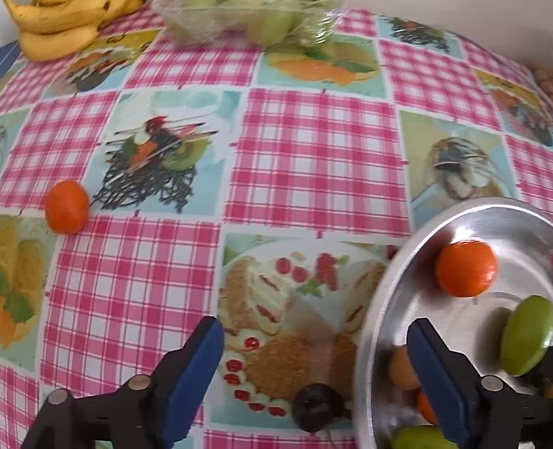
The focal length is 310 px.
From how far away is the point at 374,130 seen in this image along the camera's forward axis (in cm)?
22.8

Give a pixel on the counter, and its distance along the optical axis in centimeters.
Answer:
[317,146], 21.9 centimeters

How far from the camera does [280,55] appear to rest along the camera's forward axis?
0.862 feet

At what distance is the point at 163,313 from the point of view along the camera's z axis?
0.557 ft

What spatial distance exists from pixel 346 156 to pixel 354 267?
0.083 meters

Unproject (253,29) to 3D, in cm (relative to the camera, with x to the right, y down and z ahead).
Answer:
(-2.6, -18.1, 24.4)

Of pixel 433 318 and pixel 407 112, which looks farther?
pixel 407 112

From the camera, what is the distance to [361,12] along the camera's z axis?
0.317m

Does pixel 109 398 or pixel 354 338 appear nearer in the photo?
pixel 109 398

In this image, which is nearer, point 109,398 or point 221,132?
point 109,398

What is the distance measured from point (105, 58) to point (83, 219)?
21.7cm

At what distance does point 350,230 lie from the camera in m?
0.192

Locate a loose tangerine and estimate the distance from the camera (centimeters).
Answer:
(67, 206), 16.8 centimeters

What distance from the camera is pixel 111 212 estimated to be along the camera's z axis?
0.196m

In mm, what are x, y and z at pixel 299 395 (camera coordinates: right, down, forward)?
(10, 85, 137)

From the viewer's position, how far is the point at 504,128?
0.781 ft

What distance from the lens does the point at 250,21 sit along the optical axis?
0.767 feet

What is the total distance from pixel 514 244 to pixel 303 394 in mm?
186

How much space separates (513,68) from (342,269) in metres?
0.393

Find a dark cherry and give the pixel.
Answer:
[318,407]
